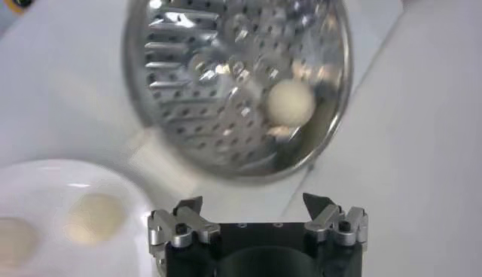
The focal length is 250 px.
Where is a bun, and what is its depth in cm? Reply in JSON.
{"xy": [291, 102], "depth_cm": 36.4}
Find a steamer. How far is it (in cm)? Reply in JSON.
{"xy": [227, 83], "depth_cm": 34.3}
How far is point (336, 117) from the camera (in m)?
0.357
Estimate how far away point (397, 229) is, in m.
0.636
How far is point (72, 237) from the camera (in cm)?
39.8
